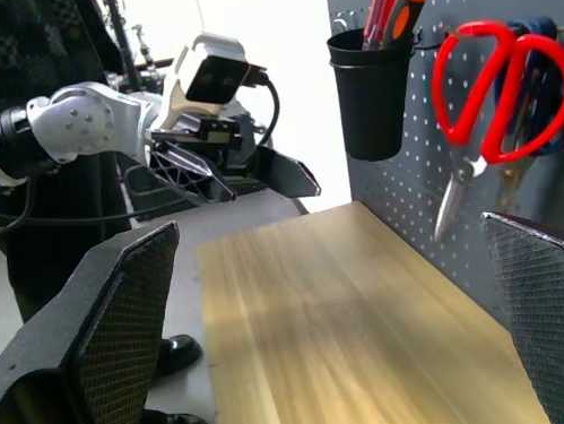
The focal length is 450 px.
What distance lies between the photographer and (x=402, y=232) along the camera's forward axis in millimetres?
625

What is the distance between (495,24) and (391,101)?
6.57 inches

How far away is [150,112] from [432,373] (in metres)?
0.334

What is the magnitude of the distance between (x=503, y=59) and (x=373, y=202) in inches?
18.43

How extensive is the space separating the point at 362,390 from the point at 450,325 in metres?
0.122

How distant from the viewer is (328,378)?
0.415 meters

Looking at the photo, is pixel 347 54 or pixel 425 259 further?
pixel 425 259

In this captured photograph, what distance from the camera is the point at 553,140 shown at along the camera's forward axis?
0.276m

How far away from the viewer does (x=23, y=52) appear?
2.416ft

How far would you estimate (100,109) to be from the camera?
380 millimetres

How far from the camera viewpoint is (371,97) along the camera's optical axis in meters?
0.418

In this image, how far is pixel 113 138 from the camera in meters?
0.390

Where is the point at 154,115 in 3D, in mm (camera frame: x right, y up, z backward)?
(-107, 81, -375)

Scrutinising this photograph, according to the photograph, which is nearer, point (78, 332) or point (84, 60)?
point (78, 332)

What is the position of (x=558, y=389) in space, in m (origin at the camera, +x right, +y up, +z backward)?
(0.047, -0.030, -0.076)

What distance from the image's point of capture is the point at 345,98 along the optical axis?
438 millimetres

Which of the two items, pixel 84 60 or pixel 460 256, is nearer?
pixel 460 256
